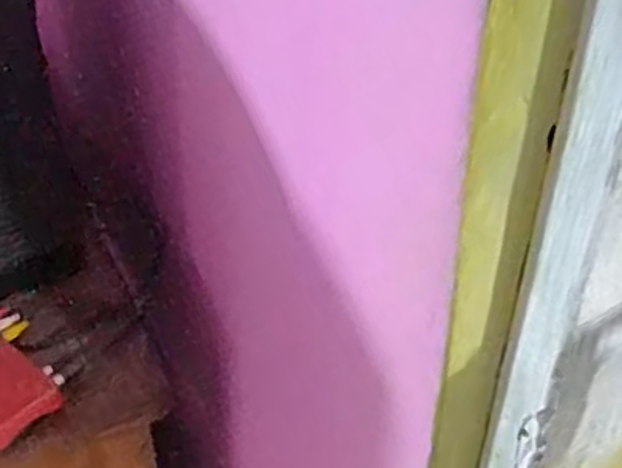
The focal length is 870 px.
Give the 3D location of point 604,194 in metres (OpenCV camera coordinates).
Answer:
(0.113, -0.015, 0.346)

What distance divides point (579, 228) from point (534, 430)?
0.415 feet

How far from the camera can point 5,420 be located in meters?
0.675

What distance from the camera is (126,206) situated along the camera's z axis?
0.936 m

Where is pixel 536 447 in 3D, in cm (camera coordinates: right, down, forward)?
(11.1, 10.6, 44.5)

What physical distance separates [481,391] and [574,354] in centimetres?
6.5

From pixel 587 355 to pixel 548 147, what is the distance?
101mm

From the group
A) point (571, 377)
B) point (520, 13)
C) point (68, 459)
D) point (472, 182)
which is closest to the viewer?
point (520, 13)

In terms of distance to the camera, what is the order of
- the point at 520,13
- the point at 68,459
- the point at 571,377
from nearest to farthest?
the point at 520,13, the point at 571,377, the point at 68,459

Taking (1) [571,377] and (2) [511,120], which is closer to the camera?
(2) [511,120]

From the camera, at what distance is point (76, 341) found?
0.771 meters

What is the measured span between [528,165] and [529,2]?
0.074m

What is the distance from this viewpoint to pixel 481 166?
360 mm

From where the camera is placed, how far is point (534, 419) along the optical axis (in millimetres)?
438

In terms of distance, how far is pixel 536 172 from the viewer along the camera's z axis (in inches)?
14.61

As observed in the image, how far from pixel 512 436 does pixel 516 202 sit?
0.139 metres

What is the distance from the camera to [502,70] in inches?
13.15

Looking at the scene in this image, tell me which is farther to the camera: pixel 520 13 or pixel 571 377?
pixel 571 377

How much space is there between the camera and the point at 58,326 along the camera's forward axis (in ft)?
2.554

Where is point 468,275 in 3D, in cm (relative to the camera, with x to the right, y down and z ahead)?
(7.1, 1.9, 40.2)

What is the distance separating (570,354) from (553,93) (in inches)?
4.82

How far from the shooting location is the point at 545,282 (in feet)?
1.285
